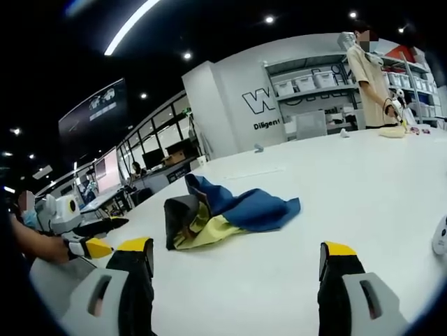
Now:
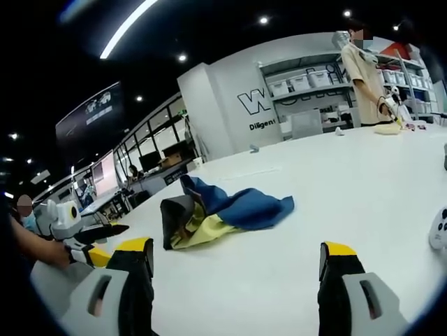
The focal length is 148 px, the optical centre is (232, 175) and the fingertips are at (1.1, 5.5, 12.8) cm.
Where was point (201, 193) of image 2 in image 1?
[206, 193]
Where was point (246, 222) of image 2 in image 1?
[251, 223]
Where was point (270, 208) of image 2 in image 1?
[276, 210]
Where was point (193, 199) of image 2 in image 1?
[198, 198]
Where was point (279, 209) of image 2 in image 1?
[285, 211]
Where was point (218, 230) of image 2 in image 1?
[223, 231]
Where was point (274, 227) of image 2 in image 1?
[281, 229]
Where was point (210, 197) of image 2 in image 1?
[216, 197]
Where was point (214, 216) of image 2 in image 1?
[220, 217]
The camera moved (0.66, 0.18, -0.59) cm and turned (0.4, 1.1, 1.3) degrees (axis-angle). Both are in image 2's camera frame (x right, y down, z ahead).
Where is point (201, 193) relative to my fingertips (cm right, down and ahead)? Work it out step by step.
Same point in image 1: (206, 193)
Lens distortion: small
Corrected for the turn = (206, 193) rotated by (-0.4, -1.1, -1.3) degrees = (203, 195)
Shift in x = 203 − 201 = 2 px, too small to triangulate
Depth ≈ 31.6 cm
Right of the camera = (x − centre x) × depth / focal length = (201 − 232) × 31.6 / 148 = -6.6 cm
Down from the camera = (y − centre y) × depth / focal length = (193 − 175) × 31.6 / 148 = 3.8 cm
From the fingertips = (right, down, depth) − fingertips = (-6.6, 3.8, 31.6) − (1.1, 5.5, 12.8) = (-7.7, -1.7, 18.8) cm
Is that point where the fingertips would close? no
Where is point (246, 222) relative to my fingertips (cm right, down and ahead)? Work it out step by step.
Same point in image 1: (251, 223)
Lens distortion: small
Corrected for the turn = (251, 223) rotated by (-0.4, -1.1, -1.3) degrees = (249, 224)
Shift in x = 249 − 246 = 3 px, too small to triangulate
Depth ≈ 27.2 cm
Right of the camera ≈ 2.6 cm
Down from the camera ≈ 8.8 cm
From the fingertips = (right, down, depth) − fingertips = (2.6, 8.8, 27.2) − (1.1, 5.5, 12.8) = (1.5, 3.3, 14.4) cm
Is that point where the fingertips would close? no
